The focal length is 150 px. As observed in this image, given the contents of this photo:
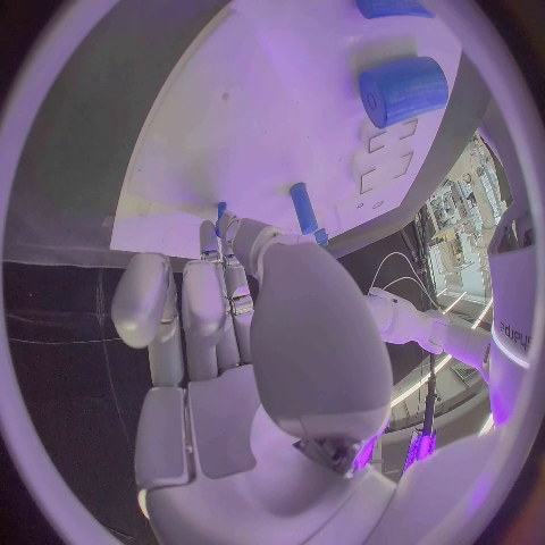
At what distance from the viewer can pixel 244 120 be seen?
0.262 feet

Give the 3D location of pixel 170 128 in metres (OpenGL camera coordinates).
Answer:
(-0.059, 0.070, -0.067)

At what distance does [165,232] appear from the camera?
0.159m

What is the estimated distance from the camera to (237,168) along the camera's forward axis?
0.375ft

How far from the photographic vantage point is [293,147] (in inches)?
4.25

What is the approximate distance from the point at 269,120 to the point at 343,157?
0.088 m

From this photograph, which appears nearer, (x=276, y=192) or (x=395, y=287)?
(x=276, y=192)

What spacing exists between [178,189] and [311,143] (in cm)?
11.7

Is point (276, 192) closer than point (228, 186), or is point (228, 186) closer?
point (228, 186)

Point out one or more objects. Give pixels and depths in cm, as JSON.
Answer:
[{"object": "thin pin", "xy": [220, 211], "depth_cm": 12.9}]

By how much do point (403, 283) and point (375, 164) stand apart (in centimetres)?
78.7

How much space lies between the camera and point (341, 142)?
0.110 meters

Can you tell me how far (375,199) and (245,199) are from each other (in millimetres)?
223

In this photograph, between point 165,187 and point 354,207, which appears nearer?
point 165,187

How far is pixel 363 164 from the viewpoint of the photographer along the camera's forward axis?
12.0 centimetres

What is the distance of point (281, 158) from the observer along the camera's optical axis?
117 millimetres

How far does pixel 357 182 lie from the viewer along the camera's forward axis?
146mm

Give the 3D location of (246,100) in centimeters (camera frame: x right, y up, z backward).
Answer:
(-1.2, 8.1, -6.8)
